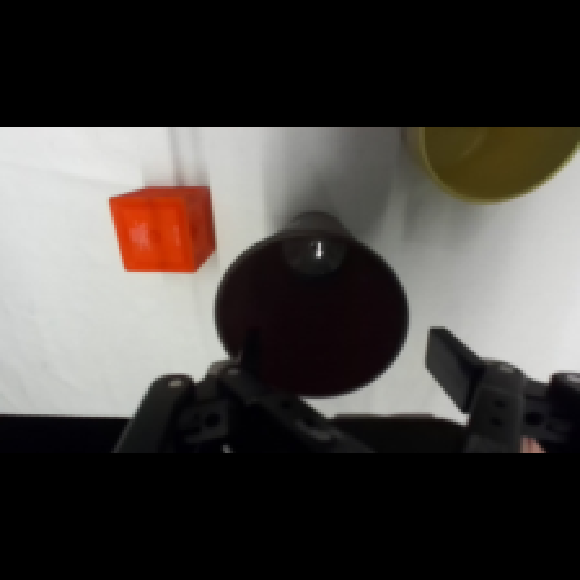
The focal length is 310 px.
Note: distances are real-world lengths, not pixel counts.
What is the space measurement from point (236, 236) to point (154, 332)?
0.462 ft

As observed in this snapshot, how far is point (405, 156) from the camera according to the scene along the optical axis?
0.765 ft

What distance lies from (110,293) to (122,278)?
25 millimetres

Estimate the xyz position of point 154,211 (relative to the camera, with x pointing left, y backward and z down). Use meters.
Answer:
(0.095, -0.218, -0.058)

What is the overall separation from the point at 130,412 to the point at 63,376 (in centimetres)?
8.6

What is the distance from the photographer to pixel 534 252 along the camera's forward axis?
0.826ft

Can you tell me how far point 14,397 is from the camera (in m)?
0.386

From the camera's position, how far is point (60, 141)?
0.836ft

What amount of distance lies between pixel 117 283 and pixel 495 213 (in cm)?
33.7

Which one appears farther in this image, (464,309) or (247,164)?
(464,309)

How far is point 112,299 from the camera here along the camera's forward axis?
1.026 feet

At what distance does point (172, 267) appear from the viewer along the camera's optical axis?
0.235 meters

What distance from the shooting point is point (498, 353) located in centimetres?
29.3

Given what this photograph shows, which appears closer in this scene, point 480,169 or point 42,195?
point 480,169

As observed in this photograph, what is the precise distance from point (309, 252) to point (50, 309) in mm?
277

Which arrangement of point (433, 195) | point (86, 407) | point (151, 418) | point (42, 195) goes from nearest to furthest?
point (151, 418) < point (433, 195) < point (42, 195) < point (86, 407)

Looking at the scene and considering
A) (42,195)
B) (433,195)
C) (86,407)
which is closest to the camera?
(433,195)

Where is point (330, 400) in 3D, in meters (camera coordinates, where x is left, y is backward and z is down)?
(-0.042, -0.336, 0.114)

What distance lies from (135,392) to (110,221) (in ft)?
0.650

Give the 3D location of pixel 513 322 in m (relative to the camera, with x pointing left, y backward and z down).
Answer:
(-0.198, -0.278, 0.025)

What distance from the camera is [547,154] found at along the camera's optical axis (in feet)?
0.556

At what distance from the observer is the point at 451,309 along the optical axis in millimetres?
279

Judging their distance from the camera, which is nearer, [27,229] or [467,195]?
[467,195]
